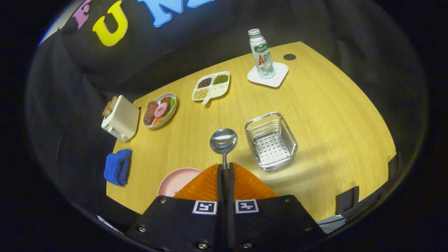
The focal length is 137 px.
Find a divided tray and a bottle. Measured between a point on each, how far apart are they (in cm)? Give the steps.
Divided tray: at (211, 85), depth ≈ 52.2 cm
Bottle: at (261, 54), depth ≈ 37.4 cm
Gap across the image ≈ 18.4 cm
Depth gap = 52.2 - 37.4 = 14.8 cm
Distance = √(gap across the image² + depth gap²) = √(18.4² + 14.8²) = 23.6 cm
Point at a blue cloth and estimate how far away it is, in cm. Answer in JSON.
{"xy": [118, 167], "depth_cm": 34.0}
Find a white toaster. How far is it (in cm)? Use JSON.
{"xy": [121, 118], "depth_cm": 46.7}
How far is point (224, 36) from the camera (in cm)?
57.2
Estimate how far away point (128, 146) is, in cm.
48.8
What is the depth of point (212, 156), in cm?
32.0
